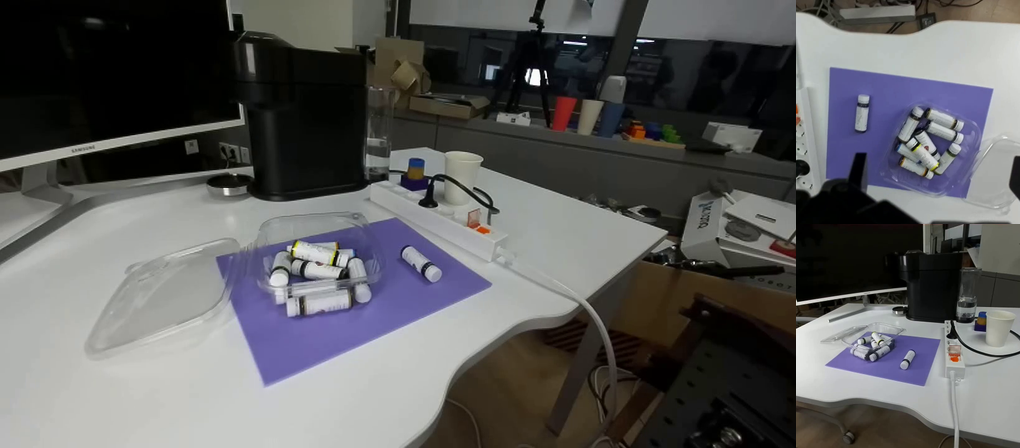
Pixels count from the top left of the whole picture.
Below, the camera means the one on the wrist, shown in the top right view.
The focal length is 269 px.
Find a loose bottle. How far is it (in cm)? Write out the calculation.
Position in the image: (861, 113)
Endpoints: (860, 132), (864, 95)
Span in pixels = sqrt((864 - 860)^2 + (132 - 95)^2) = 37 px
True span ≈ 7.8 cm
Distance from the camera = focal length * true span / span in pixels = 269 * 7.8 / 37 = 56.7 cm
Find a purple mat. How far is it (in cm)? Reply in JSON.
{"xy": [845, 146], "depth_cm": 59.2}
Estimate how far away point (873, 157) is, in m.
0.598
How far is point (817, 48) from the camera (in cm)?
52.3
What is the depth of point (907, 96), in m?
0.543
